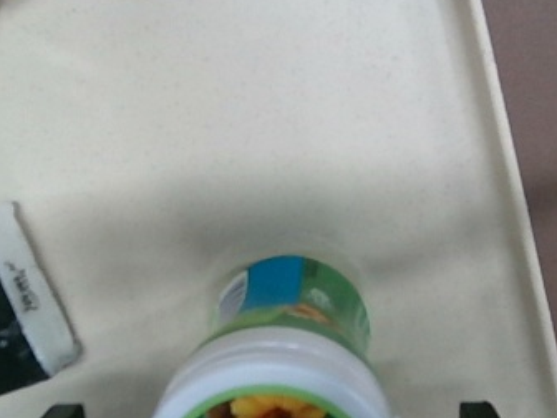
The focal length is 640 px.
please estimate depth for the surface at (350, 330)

16.9 centimetres

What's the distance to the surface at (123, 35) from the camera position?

19.6 centimetres

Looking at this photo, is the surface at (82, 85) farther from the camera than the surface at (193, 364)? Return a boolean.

True

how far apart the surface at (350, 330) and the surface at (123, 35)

11.1 centimetres

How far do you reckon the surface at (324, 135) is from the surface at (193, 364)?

8.7 centimetres

